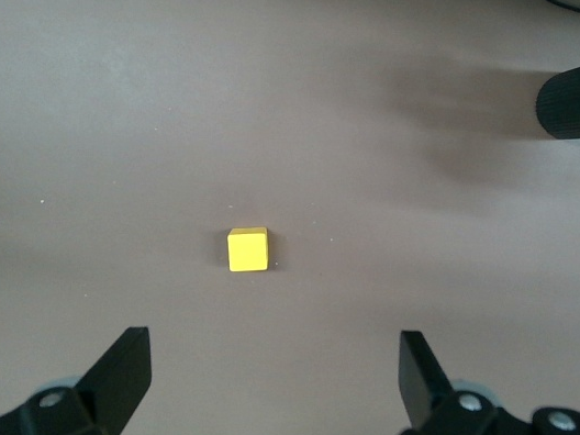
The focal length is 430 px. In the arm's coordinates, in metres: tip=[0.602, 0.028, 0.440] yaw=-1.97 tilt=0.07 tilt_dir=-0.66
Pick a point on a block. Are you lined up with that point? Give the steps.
Block: at (246, 242)
Spot straight below the gripper: (291, 211)
Gap right in the image: about -0.059 m
Gap up in the image: about -0.032 m
Image right, in the arm's axes = (cos(yaw), sin(yaw)) = (cos(-1.97), sin(-1.97)) = (-0.389, -0.921)
Image up, in the arm's axes = (-sin(yaw), cos(yaw)) = (0.921, -0.389)
Move = gap right * image right + gap up * image up = -0.059 * (-0.389, -0.921) + (-0.032) * (0.921, -0.389) = (-0.007, 0.067) m
New position = tip + move = (0.602, 0.028) + (-0.007, 0.067) = (0.595, 0.095) m
Distance to move = sqrt((-0.007)^2 + 0.067^2) = 0.067 m
Lined up (within 0.02 m)? 0.067 >= 0.02, so no
